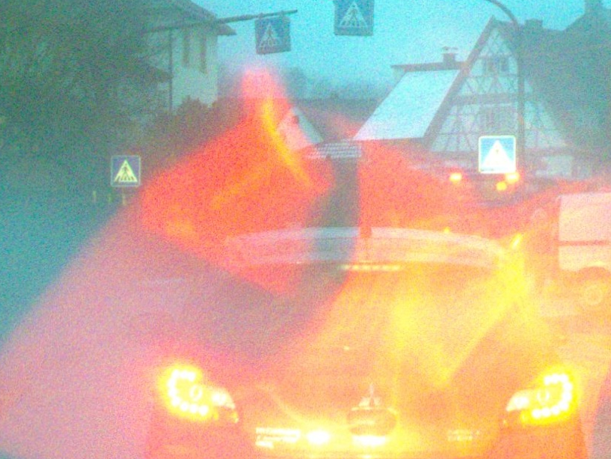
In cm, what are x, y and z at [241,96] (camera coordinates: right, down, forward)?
(-178, -369, 7203)

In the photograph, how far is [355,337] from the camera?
28.4ft

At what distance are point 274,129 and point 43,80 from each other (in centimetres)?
2171

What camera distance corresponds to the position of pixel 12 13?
1555 inches

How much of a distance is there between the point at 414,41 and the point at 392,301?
44.6 meters

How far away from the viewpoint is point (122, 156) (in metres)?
62.5

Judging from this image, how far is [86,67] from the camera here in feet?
176

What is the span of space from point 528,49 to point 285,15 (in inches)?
368

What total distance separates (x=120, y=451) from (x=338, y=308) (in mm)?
871

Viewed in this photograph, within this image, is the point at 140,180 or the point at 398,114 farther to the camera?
the point at 140,180

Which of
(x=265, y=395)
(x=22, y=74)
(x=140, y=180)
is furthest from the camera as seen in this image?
(x=140, y=180)

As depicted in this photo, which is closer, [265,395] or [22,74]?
[265,395]

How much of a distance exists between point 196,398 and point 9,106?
5389 centimetres

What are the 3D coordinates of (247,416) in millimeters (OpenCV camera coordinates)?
(-197, 630, 8686)

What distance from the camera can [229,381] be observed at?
8721 mm

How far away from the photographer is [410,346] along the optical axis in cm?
862

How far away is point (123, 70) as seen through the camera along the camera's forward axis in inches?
2454

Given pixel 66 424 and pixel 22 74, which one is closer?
pixel 66 424

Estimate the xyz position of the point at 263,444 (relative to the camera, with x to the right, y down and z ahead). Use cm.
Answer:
(-14, 72, 867)

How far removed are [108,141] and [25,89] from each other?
8151mm

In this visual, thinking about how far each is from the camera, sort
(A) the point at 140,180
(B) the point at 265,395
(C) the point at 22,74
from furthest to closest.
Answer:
(A) the point at 140,180 → (C) the point at 22,74 → (B) the point at 265,395

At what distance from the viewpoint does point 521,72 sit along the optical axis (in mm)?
52994

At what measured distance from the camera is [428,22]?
53.0 m
